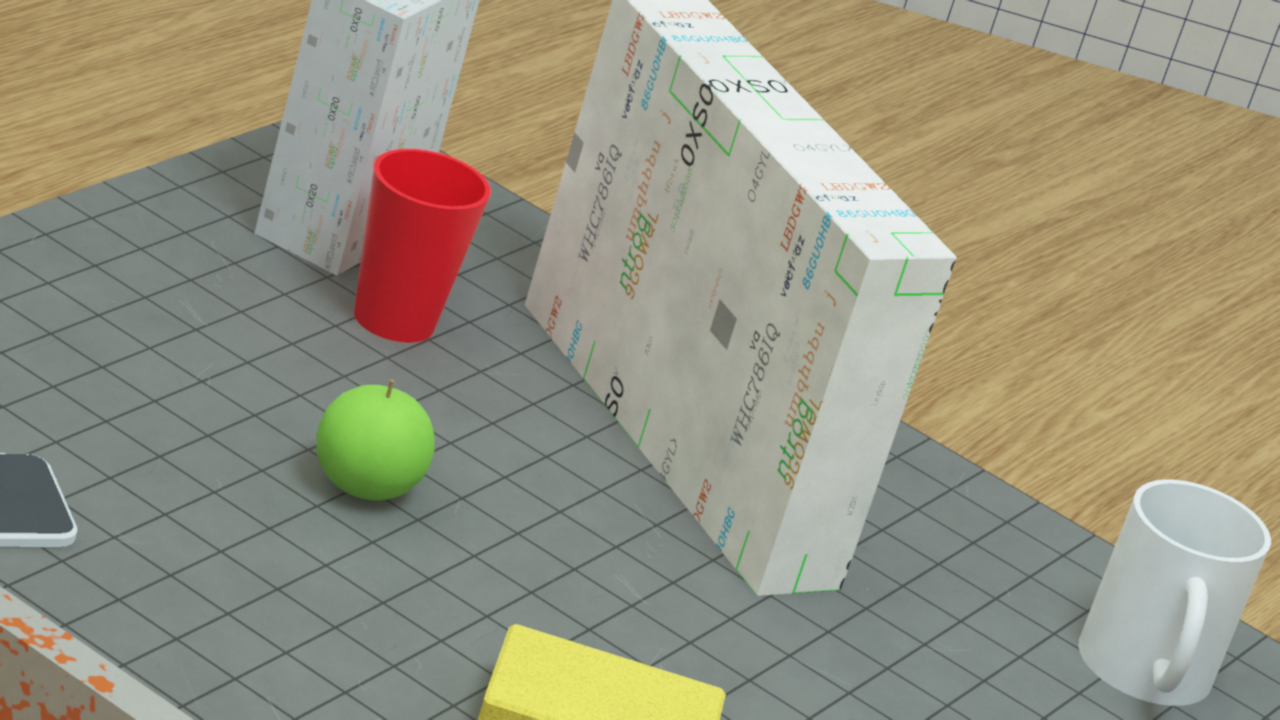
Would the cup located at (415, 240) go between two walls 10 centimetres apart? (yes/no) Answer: Yes.
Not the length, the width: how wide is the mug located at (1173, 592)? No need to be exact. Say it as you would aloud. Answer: Eight centimetres.
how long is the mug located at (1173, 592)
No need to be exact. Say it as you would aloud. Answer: Twelve centimetres.
